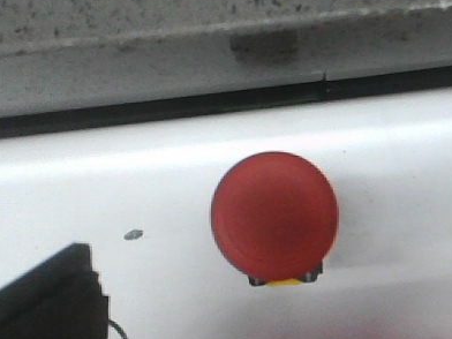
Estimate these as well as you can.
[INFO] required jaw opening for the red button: 37 mm
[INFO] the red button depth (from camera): 167 mm
